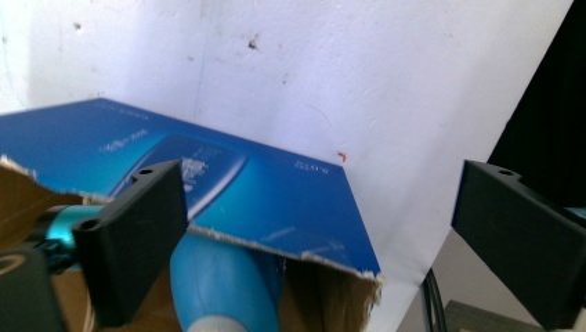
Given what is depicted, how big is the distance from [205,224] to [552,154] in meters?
0.419

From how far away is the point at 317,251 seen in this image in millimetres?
157

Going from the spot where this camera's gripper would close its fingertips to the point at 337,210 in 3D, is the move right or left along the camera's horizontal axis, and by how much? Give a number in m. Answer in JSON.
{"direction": "right", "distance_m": 0.022}

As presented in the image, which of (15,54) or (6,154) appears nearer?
(6,154)

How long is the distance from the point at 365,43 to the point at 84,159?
0.769 feet

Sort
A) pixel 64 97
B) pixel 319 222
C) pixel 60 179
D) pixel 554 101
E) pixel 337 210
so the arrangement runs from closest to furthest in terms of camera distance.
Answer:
pixel 60 179
pixel 319 222
pixel 337 210
pixel 64 97
pixel 554 101

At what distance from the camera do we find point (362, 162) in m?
0.309

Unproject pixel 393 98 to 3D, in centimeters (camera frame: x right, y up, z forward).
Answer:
(9.5, 6.4, 28.6)

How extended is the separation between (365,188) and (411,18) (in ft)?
0.545

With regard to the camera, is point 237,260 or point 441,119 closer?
point 237,260

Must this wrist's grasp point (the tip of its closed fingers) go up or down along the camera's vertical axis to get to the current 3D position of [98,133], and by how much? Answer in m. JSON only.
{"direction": "up", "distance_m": 0.030}

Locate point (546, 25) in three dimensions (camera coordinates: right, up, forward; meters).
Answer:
(0.225, 0.125, 0.264)

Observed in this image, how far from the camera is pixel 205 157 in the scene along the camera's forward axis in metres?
0.225

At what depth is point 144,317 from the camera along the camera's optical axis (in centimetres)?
19.7

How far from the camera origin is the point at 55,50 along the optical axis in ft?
0.890

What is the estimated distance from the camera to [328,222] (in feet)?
0.625

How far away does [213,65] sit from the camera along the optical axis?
276mm

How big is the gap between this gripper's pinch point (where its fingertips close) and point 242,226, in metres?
0.062

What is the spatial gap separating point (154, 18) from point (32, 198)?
0.181 meters

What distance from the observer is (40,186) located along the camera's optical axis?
24.9cm

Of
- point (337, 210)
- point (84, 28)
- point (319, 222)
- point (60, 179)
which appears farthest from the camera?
point (84, 28)

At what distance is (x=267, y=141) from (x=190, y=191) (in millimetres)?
139

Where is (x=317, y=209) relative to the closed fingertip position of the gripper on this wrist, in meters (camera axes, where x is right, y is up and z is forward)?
(0.006, -0.021, 0.087)

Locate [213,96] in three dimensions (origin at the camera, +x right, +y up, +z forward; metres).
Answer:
(-0.076, 0.067, 0.285)

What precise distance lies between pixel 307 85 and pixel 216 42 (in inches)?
3.57

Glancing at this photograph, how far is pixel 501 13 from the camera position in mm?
261

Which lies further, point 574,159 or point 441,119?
point 574,159
